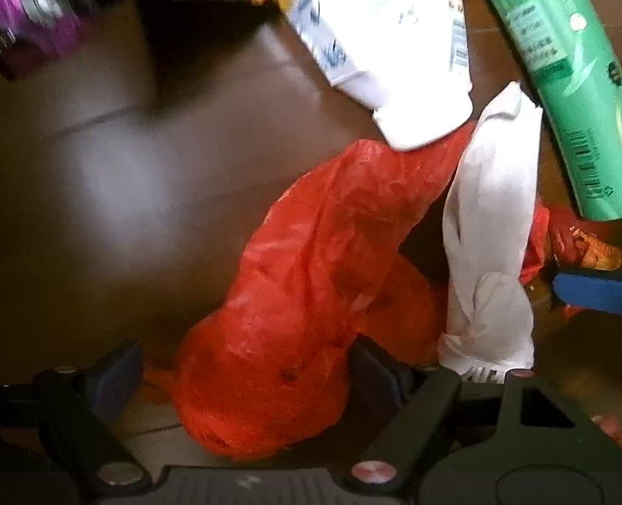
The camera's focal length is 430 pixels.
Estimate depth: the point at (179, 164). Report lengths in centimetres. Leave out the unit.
18.7
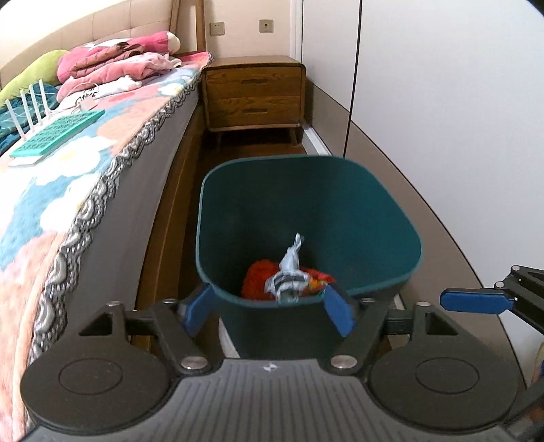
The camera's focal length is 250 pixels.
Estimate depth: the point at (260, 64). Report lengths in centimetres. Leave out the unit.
99.3
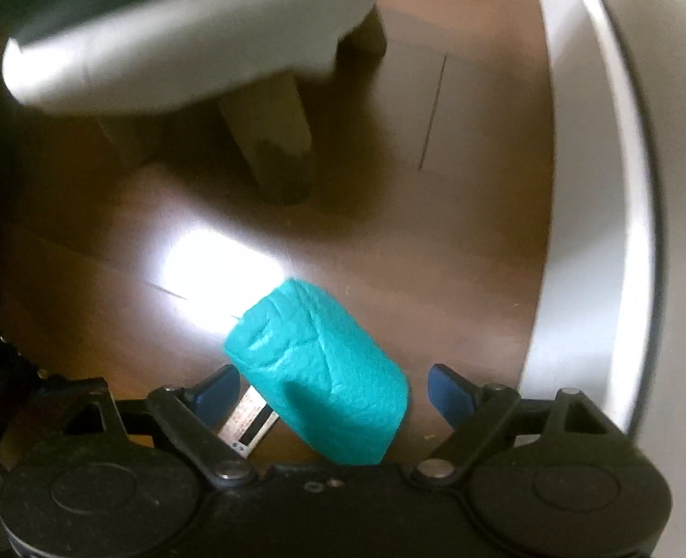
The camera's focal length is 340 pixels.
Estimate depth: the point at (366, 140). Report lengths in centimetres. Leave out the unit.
25.4
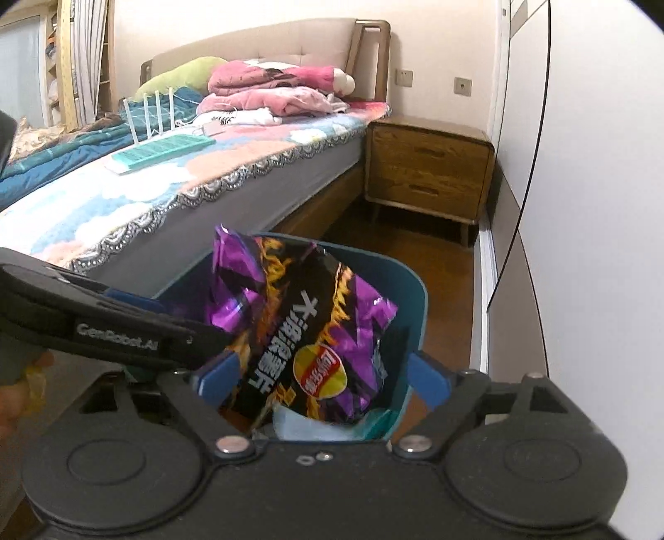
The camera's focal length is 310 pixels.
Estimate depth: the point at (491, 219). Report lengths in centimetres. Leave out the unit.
108.7
